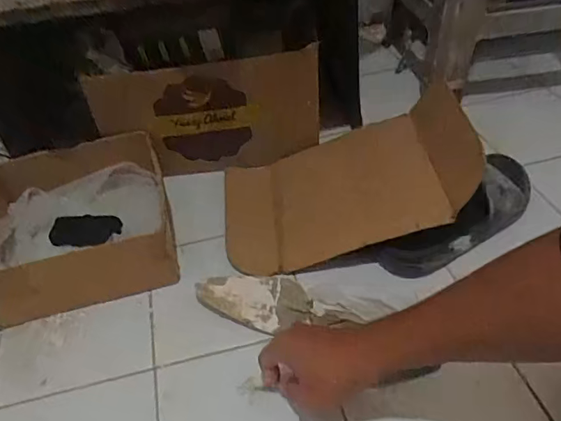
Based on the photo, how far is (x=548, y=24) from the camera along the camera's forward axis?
89.8 cm

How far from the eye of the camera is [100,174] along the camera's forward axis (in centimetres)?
81.4

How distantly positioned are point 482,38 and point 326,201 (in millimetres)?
407

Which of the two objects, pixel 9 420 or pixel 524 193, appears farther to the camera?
pixel 524 193

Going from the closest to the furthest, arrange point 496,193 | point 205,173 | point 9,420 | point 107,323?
1. point 9,420
2. point 107,323
3. point 496,193
4. point 205,173

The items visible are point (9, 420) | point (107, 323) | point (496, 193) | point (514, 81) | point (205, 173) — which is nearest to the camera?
point (9, 420)

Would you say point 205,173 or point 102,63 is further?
point 205,173

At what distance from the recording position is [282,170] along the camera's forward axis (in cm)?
86.8

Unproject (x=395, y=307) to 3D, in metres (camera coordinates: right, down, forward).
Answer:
(0.133, 0.113, 0.573)

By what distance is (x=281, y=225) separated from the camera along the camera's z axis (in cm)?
91.3

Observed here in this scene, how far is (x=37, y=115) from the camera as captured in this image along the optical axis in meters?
0.783

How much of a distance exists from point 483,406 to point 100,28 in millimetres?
715

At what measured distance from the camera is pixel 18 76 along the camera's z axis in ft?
2.382

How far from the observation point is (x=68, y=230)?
748 mm

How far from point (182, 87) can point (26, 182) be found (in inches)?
11.82

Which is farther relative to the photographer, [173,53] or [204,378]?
[173,53]

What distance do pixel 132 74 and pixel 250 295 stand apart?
1.239 feet

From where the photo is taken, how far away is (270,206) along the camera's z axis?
89.6 cm

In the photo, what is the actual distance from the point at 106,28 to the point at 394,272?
54.3cm

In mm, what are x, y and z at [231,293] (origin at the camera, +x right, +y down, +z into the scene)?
(-66, 109, 648)

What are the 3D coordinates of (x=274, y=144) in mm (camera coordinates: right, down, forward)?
(-11, -115, 853)

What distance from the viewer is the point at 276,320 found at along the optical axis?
2.038ft

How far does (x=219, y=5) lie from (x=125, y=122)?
0.790 feet
